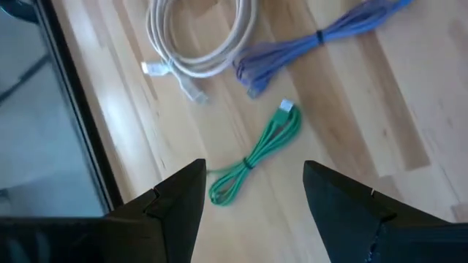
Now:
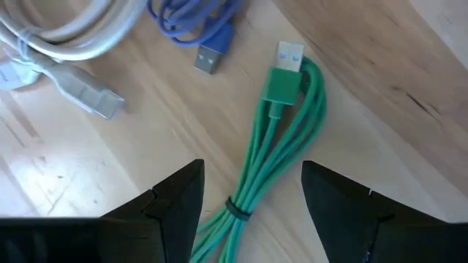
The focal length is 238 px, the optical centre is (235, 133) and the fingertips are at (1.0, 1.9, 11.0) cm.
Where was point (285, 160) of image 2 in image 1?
[274, 147]
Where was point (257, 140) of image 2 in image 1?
[264, 135]
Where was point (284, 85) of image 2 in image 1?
[281, 116]
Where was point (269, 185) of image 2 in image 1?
[263, 157]
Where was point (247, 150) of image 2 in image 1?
[259, 138]
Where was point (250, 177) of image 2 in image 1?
[257, 150]
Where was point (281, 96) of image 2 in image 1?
[279, 120]
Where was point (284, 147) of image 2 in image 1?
[274, 142]
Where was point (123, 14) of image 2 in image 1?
[221, 65]
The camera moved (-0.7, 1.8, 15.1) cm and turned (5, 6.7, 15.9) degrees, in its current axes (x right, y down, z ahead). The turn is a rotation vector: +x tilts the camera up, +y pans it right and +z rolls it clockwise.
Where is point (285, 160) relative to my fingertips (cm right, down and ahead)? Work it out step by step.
Match in image 1: (274, 147)
Lens distortion: small
With the camera's turn undone = (274, 147) rotated by (-5, -6.7, -15.9) degrees = (252, 160)
Parallax in x = 252 − 285 = -33 px
Pixels from centre = 252 − 235 = 17 px
Depth = (focal length × move right − pixels from centre × move ahead) ÷ parallax = (238 × (-0.7) − 17 × 15.1) ÷ (-33) = (-166.6 − 256.7) ÷ (-33) = -423.3 ÷ (-33) = 12.8 cm
Right of the camera = (x − centre x) × depth ÷ focal length = (285 − 235) × 12.8 ÷ 238 = 2.7 cm
Down from the camera = (y − centre y) × depth ÷ focal length = (160 − 133) × 12.8 ÷ 238 = 1.5 cm
Offset = (right, down, depth) − fingertips = (2.7, 1.5, 12.8) − (1.0, 1.9, 11.0) = (1.7, -0.4, 1.8) cm
Between the fingers? no
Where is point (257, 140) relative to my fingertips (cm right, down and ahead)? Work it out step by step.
Match in image 1: (264, 135)
Lens distortion: small
With the camera's turn undone = (264, 135) rotated by (-5, -6.7, -15.9) degrees = (239, 151)
Parallax in x = 239 − 257 = -18 px
Pixels from centre = 239 − 235 = 4 px
Depth = (focal length × move right − pixels from centre × move ahead) ÷ parallax = (238 × (-0.7) − 4 × 15.1) ÷ (-18) = (-166.6 − 60.4) ÷ (-18) = -227 ÷ (-18) = 12.6 cm
Right of the camera = (x − centre x) × depth ÷ focal length = (257 − 235) × 12.6 ÷ 238 = 1.2 cm
Down from the camera = (y − centre y) × depth ÷ focal length = (140 − 133) × 12.6 ÷ 238 = 0.4 cm
Offset = (right, down, depth) − fingertips = (1.2, 0.4, 12.6) − (1.0, 1.9, 11.0) = (0.2, -1.5, 1.6) cm
Between the fingers? no
